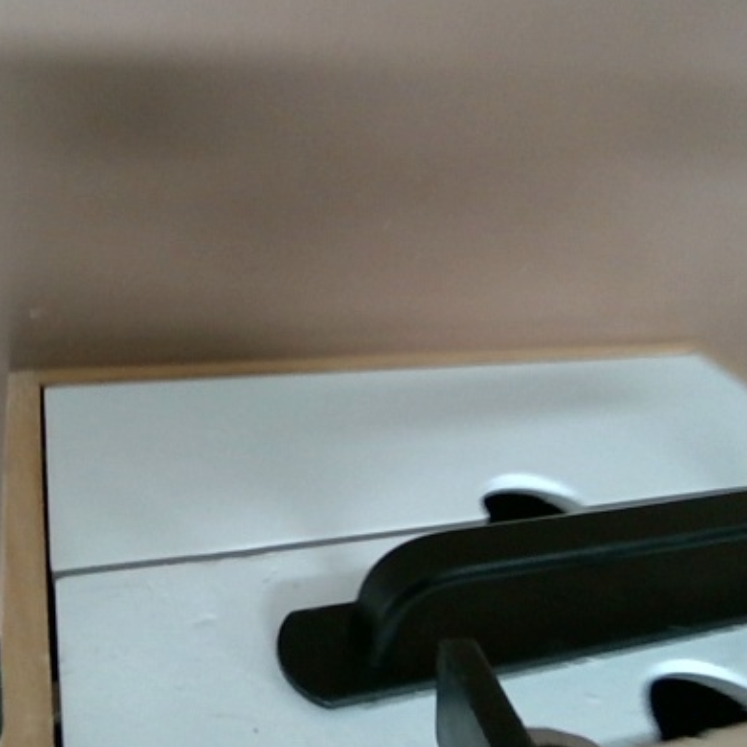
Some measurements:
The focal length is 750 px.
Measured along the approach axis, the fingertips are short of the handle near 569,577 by 4.5cm.
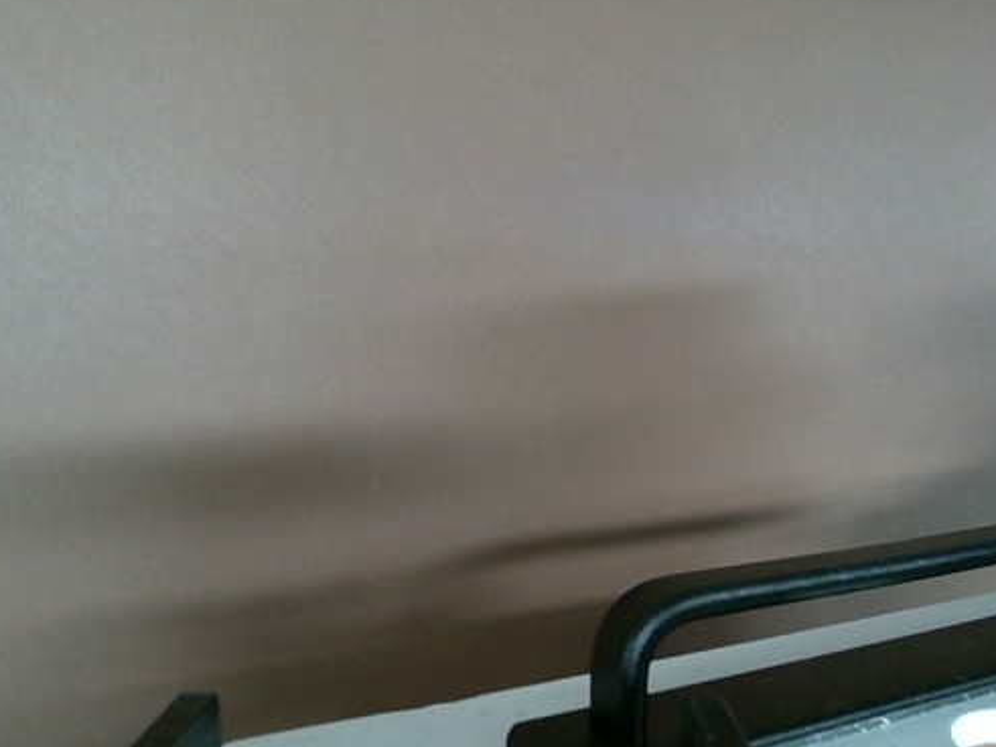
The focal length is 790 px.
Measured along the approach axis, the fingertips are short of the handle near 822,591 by 2.3cm.
